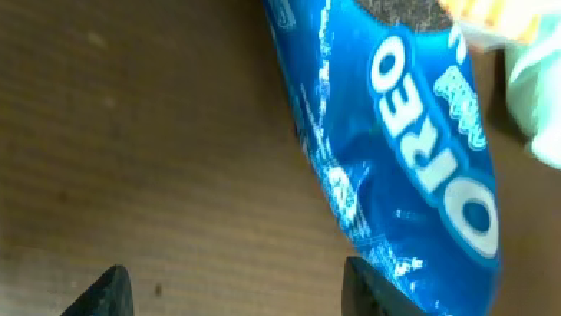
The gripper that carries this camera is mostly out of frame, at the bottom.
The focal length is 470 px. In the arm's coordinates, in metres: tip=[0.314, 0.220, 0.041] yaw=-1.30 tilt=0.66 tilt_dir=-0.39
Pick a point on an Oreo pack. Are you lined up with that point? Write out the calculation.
Oreo pack: at (389, 122)
Spot straight below the gripper: (153, 258)
Error right in the image ~ 0.060 m
Error up in the image ~ 0.040 m
Image right, in the arm's axes = (cos(yaw), sin(yaw)) = (cos(-1.30), sin(-1.30)) = (0.267, -0.964)
Image up, in the arm's axes = (-sin(yaw), cos(yaw)) = (0.964, 0.267)
Move = error right * image right + error up * image up = 0.060 * (0.267, -0.964) + 0.040 * (0.964, 0.267) = (0.055, -0.047) m
Goal = tip + move = (0.314, 0.220) + (0.055, -0.047) = (0.369, 0.173) m
Distance to move = sqrt(0.055**2 + (-0.047)**2) = 0.072 m
Lined up (within 0.02 m)? 0.072 >= 0.02, so no
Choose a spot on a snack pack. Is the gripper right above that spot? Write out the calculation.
Snack pack: at (389, 92)
Spot straight below the gripper: (153, 258)
Error right in the image ~ 0.059 m
Error up in the image ~ 0.050 m
Image right, in the arm's axes = (cos(yaw), sin(yaw)) = (cos(-1.30), sin(-1.30)) = (0.267, -0.964)
Image up, in the arm's axes = (-sin(yaw), cos(yaw)) = (0.964, 0.267)
Move = error right * image right + error up * image up = 0.059 * (0.267, -0.964) + 0.050 * (0.964, 0.267) = (0.064, -0.044) m
Goal = tip + move = (0.314, 0.220) + (0.064, -0.044) = (0.378, 0.176) m
Distance to move = sqrt(0.064**2 + (-0.044)**2) = 0.078 m
Lined up (within 0.02 m)? 0.078 >= 0.02, so no
